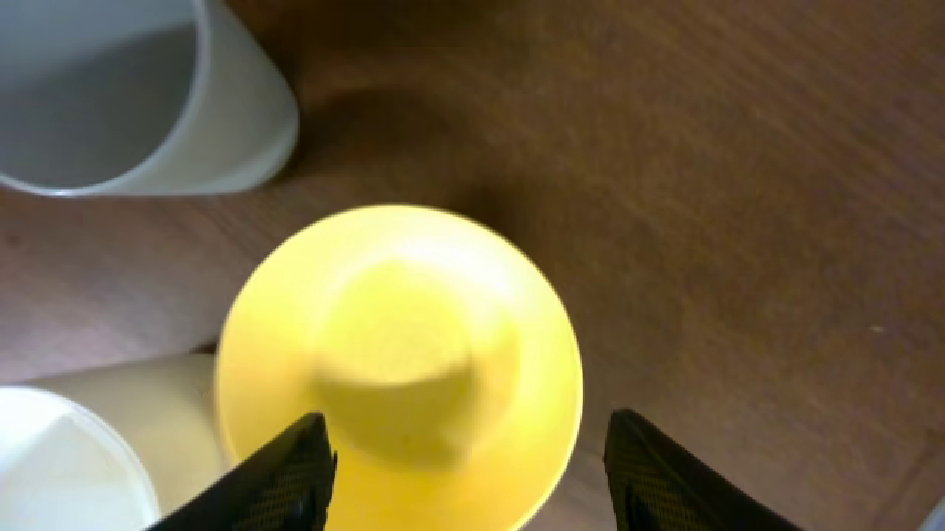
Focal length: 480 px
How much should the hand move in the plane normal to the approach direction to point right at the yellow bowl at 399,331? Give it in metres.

Left 0.031 metres; down 0.040 metres.

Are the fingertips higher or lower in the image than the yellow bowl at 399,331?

Lower.

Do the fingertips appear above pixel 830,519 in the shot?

Yes.

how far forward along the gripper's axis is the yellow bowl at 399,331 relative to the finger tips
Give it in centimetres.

9.7 centimetres.

